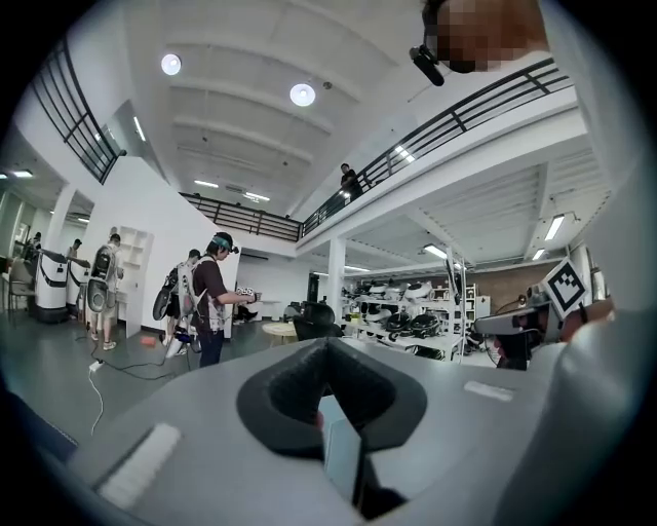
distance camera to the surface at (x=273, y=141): 4.59 m
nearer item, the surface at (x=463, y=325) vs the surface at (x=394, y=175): the surface at (x=463, y=325)
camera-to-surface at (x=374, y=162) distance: 2.66 m
